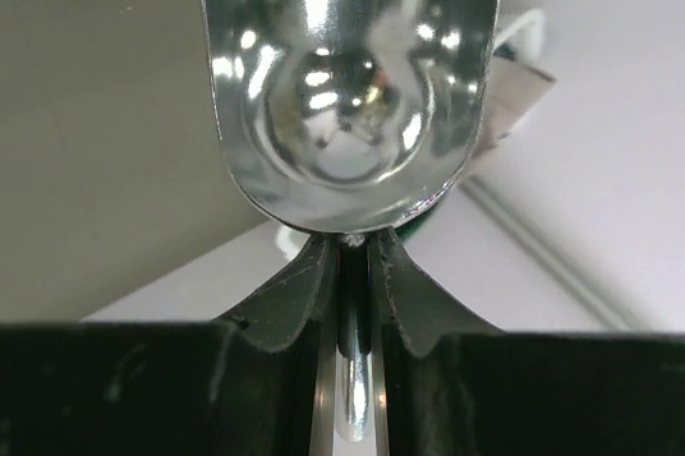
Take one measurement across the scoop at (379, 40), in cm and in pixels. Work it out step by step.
Actual size ≈ 6.0 cm
Opposite edges: (207, 40), (490, 40)
Size in pixels = 490 − 207 = 283 px
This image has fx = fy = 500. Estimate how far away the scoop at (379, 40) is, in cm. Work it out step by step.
Distance = focal length × actual size / size in pixels = 500 × 6.0 / 283 = 10.6 cm
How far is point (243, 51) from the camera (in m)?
0.105
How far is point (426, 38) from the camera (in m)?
0.110
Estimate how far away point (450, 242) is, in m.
0.733
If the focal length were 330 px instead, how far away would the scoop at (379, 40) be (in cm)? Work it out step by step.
Distance = focal length × actual size / size in pixels = 330 × 6.0 / 283 = 7.0 cm
